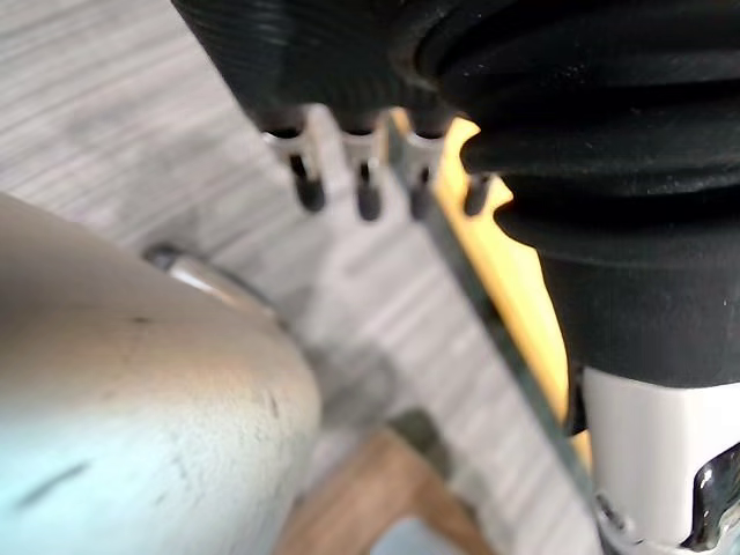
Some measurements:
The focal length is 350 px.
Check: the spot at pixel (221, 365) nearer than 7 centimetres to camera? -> No.
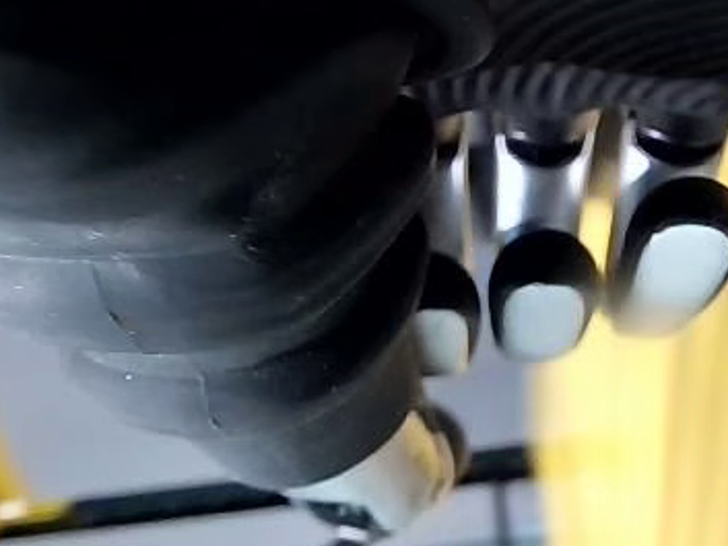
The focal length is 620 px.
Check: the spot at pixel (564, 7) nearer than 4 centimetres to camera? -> No.
